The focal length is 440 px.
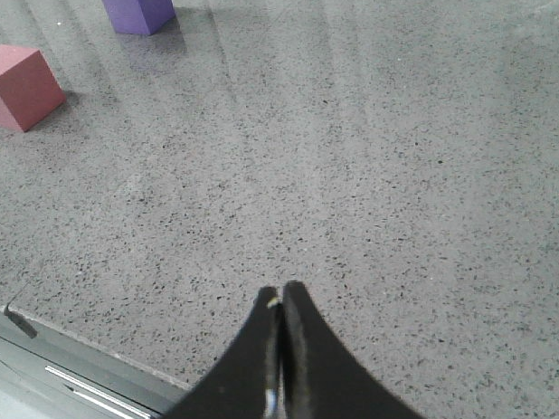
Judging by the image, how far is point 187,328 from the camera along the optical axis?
0.27 metres

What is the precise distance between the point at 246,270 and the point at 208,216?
0.06m

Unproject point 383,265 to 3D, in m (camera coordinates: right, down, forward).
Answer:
(0.065, 0.035, 0.280)

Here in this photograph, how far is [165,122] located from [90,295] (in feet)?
0.62

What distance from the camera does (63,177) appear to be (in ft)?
1.27

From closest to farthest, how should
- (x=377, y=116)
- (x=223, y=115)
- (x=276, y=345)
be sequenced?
(x=276, y=345) → (x=377, y=116) → (x=223, y=115)

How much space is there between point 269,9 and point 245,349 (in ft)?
1.85

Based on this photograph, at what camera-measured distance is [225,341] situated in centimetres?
26.0

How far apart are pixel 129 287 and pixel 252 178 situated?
122mm

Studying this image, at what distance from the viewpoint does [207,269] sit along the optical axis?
0.975ft

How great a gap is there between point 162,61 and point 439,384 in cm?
44.0

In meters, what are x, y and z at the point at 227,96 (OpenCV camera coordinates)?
(-0.052, -0.113, 0.441)

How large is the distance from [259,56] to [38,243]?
0.29 m

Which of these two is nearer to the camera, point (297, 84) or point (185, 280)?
point (185, 280)

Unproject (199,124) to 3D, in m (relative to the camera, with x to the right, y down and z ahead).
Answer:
(-0.075, -0.079, 0.414)

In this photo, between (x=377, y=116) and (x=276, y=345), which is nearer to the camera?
(x=276, y=345)

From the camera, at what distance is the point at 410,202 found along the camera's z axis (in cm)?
31.2

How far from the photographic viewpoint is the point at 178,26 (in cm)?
57.0

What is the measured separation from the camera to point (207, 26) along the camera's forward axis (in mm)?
558

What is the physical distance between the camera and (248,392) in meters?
0.07

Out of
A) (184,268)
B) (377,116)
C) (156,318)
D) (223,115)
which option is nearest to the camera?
(156,318)

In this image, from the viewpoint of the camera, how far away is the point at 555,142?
13.07 inches

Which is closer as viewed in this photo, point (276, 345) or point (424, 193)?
point (276, 345)
